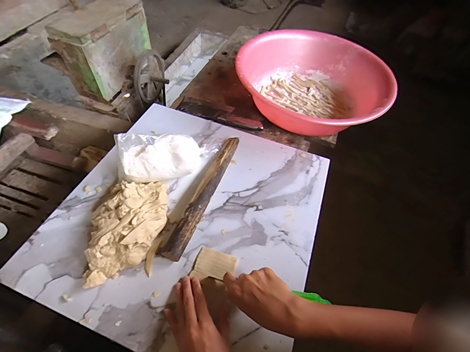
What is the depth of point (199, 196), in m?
0.48
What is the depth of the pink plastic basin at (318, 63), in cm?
67.3
